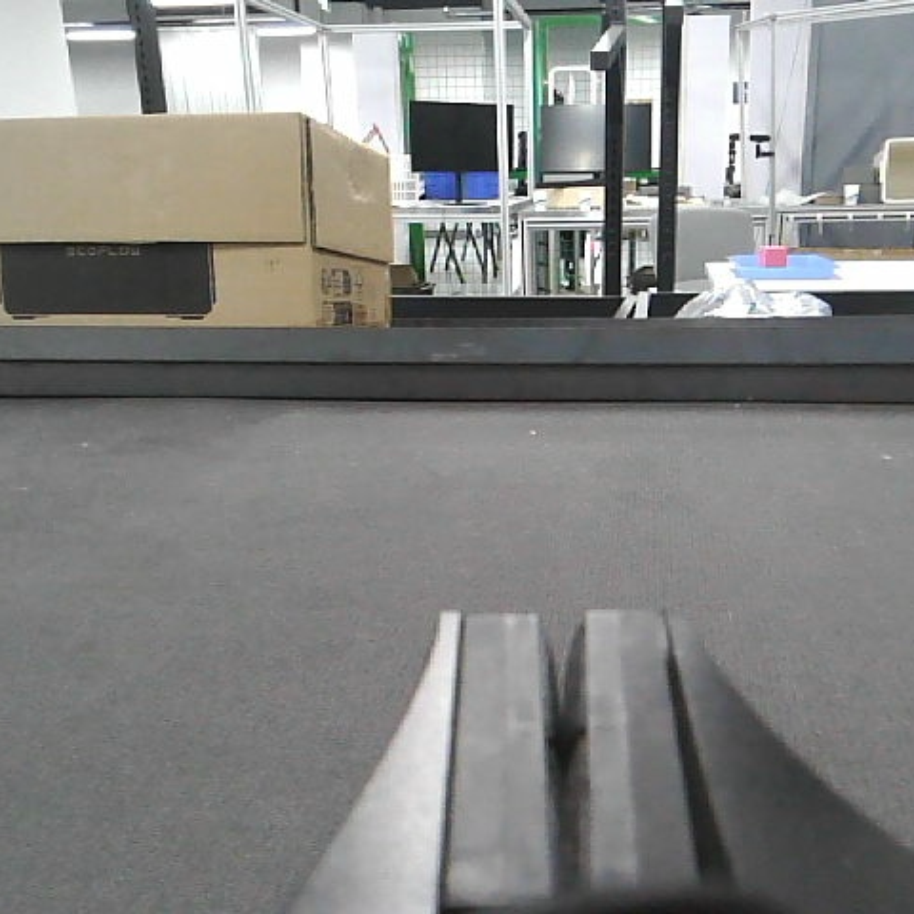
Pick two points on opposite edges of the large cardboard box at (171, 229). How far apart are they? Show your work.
Real span ≈ 20.7 cm
Endpoints: (171, 117), (171, 324)
Span in the image = 324 − 117 = 207 px
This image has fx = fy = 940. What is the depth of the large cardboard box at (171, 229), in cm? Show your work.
Depth = focal length × real span ÷ span in the image = 940 × 20.7 ÷ 207 = 94.0 cm
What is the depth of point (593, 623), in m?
0.10
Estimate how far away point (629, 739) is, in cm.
8.7
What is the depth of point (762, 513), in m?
0.64
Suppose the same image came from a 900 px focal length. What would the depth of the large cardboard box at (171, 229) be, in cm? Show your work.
Depth = focal length × real span ÷ span in the image = 900 × 20.7 ÷ 207 = 90.0 cm
